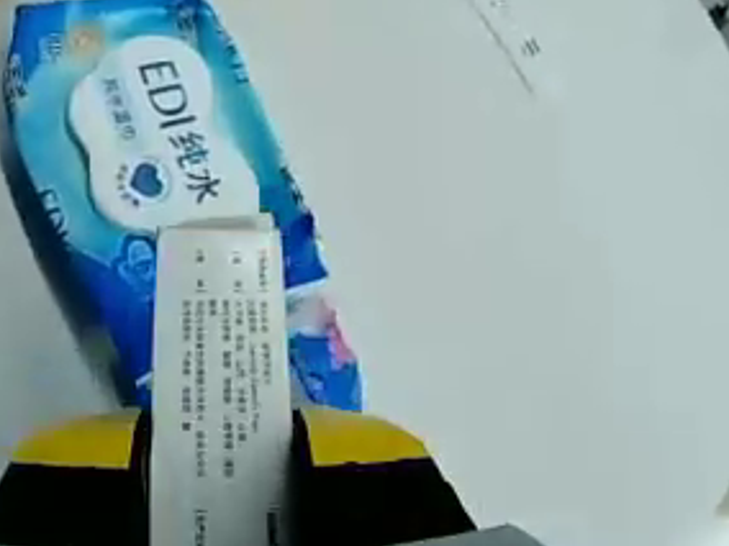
So how far away from us is pixel (165, 396) in this picture in cm? Answer: 9.8 centimetres
Determine whether pixel (157, 211) or pixel (257, 308) is closer to the camera. Answer: pixel (257, 308)
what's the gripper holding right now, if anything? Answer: a white box with small printed text
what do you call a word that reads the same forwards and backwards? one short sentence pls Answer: A word that reads the same in both directions is called a palindrome.
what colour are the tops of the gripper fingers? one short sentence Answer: The tops of the gripper fingers are yellow.
the depth at the blue wipes pack seen at (168, 185) in cm? Answer: 21.9 centimetres
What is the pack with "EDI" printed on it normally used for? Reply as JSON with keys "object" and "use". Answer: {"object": "pack of wet wipes", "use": "wiping hands or surfaces clean"}
